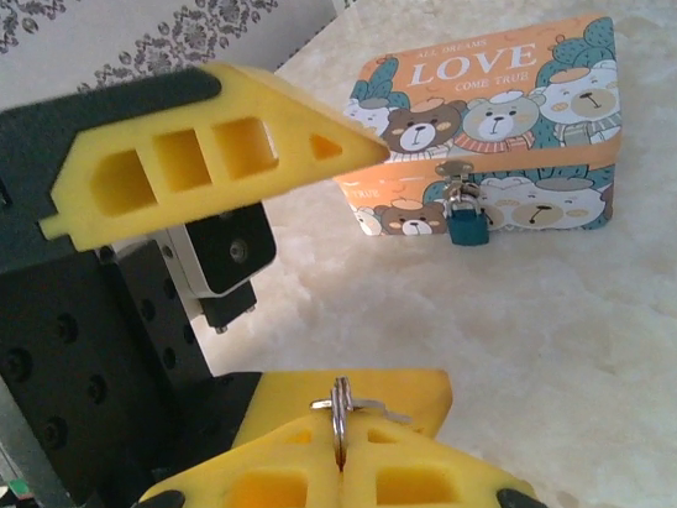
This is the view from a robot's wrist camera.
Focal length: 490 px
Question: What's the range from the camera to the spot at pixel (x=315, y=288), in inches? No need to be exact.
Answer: 14 inches

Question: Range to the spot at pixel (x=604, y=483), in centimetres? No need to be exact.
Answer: 22 centimetres

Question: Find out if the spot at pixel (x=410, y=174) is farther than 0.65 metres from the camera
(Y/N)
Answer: N

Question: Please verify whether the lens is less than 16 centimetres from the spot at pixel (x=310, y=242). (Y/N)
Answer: N

